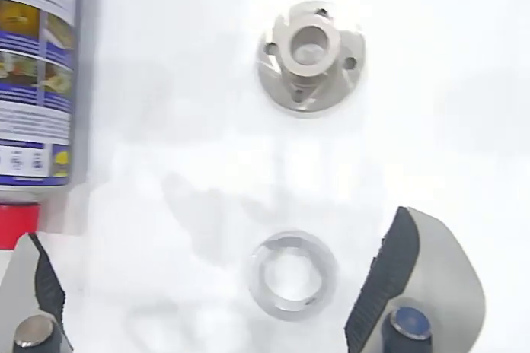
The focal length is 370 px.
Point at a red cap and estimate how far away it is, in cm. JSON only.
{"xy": [3, 226], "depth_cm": 21.6}
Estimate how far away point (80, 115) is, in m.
0.25
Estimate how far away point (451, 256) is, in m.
0.09
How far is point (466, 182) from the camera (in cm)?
19.1
